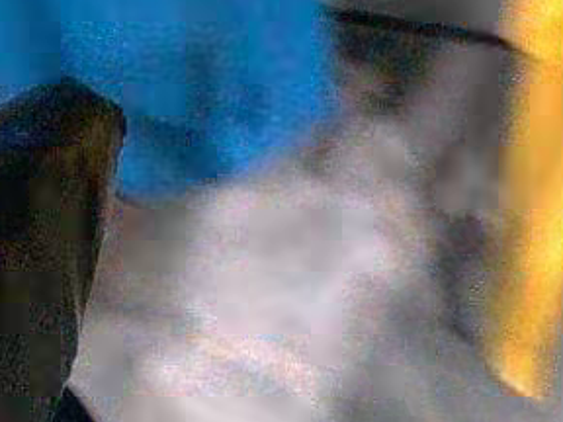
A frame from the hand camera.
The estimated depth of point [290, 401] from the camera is 31.4 in.
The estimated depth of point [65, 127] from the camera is 3.4 in.
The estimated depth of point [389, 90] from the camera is 40.0 in.
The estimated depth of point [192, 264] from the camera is 35.2 in.
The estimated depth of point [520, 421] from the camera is 29.7 in.
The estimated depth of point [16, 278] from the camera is 2.8 in.
